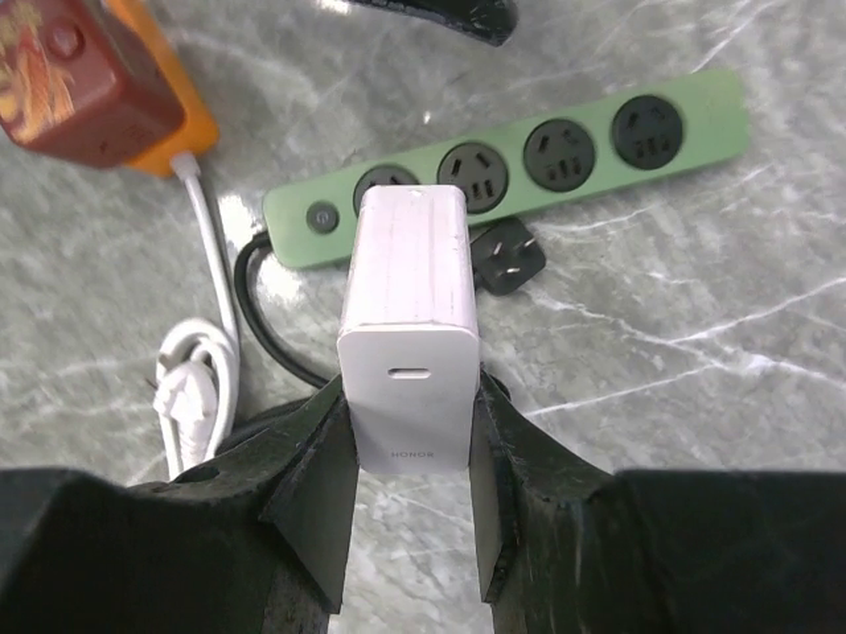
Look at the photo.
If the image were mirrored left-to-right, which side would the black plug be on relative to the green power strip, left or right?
Left
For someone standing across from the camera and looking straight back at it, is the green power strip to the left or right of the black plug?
Right
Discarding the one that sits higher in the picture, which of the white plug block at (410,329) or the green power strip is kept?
The white plug block
